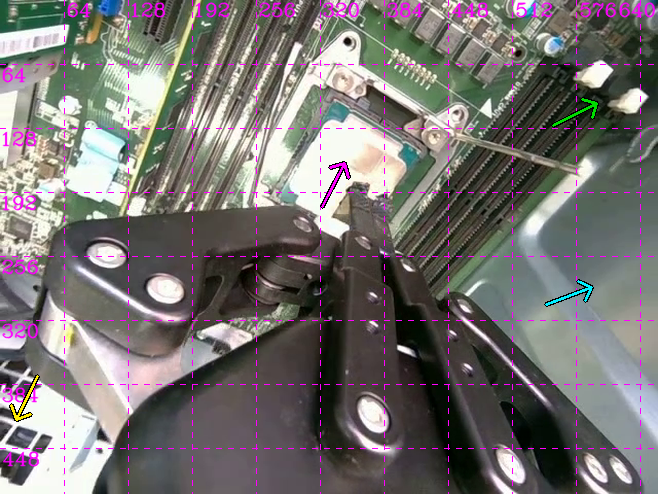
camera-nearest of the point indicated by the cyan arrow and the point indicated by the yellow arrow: The point indicated by the cyan arrow.
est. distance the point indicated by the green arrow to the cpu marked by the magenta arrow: 4.1in.
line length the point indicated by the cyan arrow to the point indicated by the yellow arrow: 11.7in.
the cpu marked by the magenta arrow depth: 7.1in.
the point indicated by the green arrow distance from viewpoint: 6.4in.
